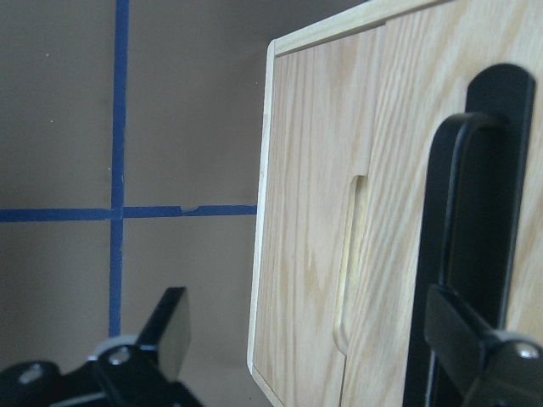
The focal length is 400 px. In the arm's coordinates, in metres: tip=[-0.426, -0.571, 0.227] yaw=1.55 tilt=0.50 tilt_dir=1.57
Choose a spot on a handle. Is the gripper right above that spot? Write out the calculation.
Handle: at (463, 255)
Spot straight below the gripper: (173, 202)
Error right in the image: about 0.059 m
Error up in the image: about 0.015 m (measured in the arm's xy plane; from this camera angle, the point appears below the landing spot)
Image right, in the arm's axes = (cos(yaw), sin(yaw)) = (cos(1.55), sin(1.55)) = (0.021, 1.000)
Image up, in the arm's axes = (-sin(yaw), cos(yaw)) = (-1.000, 0.021)
Move = error right * image right + error up * image up = 0.059 * (0.021, 1.000) + 0.015 * (-1.000, 0.021) = (-0.014, 0.059) m
Goal = tip + move = (-0.426, -0.571) + (-0.014, 0.059) = (-0.440, -0.512) m
Distance to move = sqrt((-0.014)^2 + 0.059^2) = 0.061 m
Lined up (within 0.02 m)? 0.061 >= 0.02, so no
